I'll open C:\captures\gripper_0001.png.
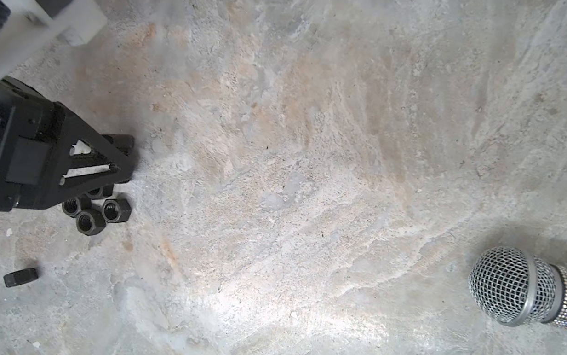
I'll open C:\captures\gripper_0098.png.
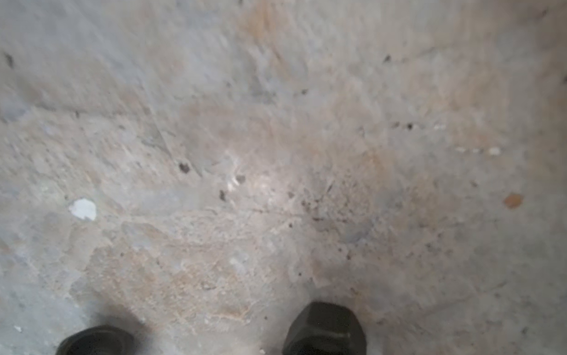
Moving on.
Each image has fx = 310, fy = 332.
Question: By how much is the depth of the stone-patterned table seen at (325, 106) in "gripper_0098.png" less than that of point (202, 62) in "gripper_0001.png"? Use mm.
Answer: 219

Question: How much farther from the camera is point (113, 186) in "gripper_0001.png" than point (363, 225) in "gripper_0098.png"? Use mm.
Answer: 238

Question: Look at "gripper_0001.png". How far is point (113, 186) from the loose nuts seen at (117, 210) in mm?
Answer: 22

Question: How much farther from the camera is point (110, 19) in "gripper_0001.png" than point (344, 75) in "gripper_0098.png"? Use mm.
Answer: 249

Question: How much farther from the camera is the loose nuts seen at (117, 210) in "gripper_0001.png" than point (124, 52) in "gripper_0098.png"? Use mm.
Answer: 226

